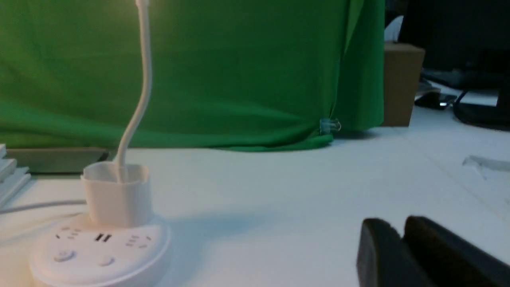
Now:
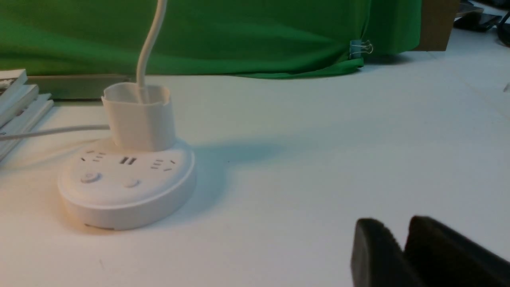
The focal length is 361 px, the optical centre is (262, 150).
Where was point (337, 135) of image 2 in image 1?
[310, 208]
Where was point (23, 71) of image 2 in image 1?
[3, 146]
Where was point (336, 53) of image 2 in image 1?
[308, 129]
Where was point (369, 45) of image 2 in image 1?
[337, 123]
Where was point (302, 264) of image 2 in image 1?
out of view
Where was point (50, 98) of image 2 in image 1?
[27, 171]
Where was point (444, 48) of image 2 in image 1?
[407, 125]
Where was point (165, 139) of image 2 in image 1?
[142, 215]
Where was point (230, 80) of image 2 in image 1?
[208, 154]
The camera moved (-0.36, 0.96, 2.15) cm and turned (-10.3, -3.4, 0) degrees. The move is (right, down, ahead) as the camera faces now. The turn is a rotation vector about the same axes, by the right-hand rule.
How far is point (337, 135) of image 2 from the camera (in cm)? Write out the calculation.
Match in image 1: (310, 208)
Lens distortion: small
Corrected for the turn = (310, 208) rotated by (10.3, 3.4, 0) degrees = (331, 143)
Shift in y = 143 - 135 = 8 px, too small to triangulate
Depth by eye ≈ 46.8 cm
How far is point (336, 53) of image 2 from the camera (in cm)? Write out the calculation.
Match in image 1: (308, 129)
Lens distortion: small
Corrected for the turn = (308, 129) rotated by (10.3, 3.4, 0) degrees = (332, 62)
Shift in y = 62 - 53 = 9 px, too small to triangulate
Depth by eye ≈ 63.2 cm
